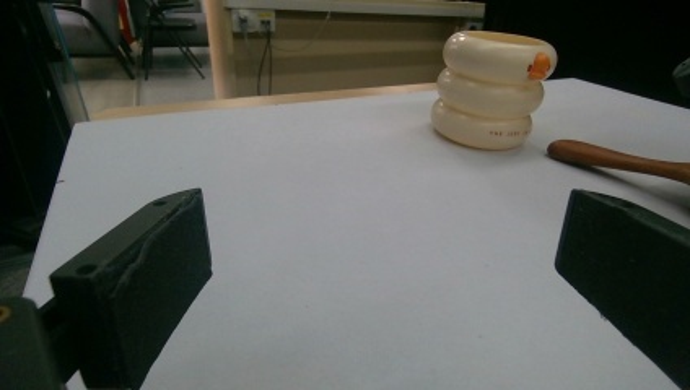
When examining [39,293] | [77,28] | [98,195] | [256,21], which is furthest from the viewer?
[77,28]

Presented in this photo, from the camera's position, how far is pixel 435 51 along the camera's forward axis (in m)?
1.824

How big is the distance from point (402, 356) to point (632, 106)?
0.586 m

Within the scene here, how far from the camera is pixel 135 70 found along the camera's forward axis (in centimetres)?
311.6

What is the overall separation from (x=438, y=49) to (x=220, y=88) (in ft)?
3.722

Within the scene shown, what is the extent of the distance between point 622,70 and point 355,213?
115.4cm

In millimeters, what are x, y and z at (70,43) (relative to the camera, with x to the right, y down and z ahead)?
(-2135, -1185, 2726)

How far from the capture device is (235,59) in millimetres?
1478

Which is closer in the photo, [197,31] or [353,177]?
[353,177]

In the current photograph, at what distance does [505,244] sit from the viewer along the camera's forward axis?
228 millimetres

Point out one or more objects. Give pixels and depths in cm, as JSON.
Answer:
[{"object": "cup", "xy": [492, 90], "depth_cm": 32.1}]

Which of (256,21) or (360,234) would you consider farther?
(256,21)

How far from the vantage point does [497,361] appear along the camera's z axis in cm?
15.6

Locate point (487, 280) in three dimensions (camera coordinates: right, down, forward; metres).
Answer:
(0.080, 0.048, 0.199)

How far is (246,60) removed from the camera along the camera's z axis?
1.499 meters

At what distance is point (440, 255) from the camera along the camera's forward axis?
0.214 m

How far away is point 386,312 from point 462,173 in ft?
0.578

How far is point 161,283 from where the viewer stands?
7.1 centimetres
